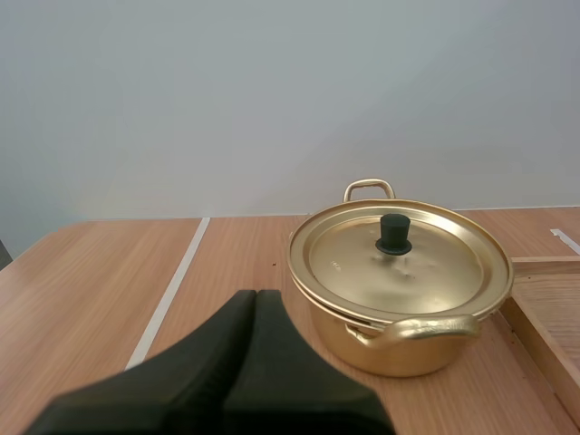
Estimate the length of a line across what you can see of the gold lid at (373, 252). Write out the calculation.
True size ≈ 16.6 cm
Edges: (304, 222), (497, 307)
Size in pixels = sqrt((497 - 304)^2 + (307 - 222)^2) = 211 px
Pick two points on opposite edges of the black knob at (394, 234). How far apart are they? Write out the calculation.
True size ≈ 3.1 cm
Edges: (394, 214), (394, 255)
Size in pixels = 255 - 214 = 41 px
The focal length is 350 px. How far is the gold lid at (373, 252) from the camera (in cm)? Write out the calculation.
Depth = focal length * true size / size in pixels = 350 * 16.6 / 211 = 27.5 cm
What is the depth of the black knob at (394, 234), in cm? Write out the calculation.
Depth = focal length * true size / size in pixels = 350 * 3.1 / 41 = 26.5 cm
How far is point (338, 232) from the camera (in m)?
0.316
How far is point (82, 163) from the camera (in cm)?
46.8
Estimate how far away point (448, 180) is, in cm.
46.9
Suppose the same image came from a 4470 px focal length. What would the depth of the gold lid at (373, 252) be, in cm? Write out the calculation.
Depth = focal length * true size / size in pixels = 4470 * 16.6 / 211 = 351.7 cm
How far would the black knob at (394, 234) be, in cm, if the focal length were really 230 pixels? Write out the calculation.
Depth = focal length * true size / size in pixels = 230 * 3.1 / 41 = 17.4 cm
